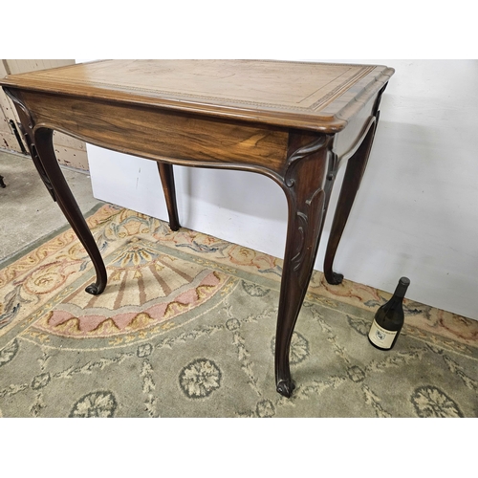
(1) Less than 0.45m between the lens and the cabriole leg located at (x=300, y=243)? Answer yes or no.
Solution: no
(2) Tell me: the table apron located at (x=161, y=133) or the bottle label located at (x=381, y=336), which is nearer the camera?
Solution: the table apron
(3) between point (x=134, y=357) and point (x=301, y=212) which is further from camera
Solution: point (x=134, y=357)
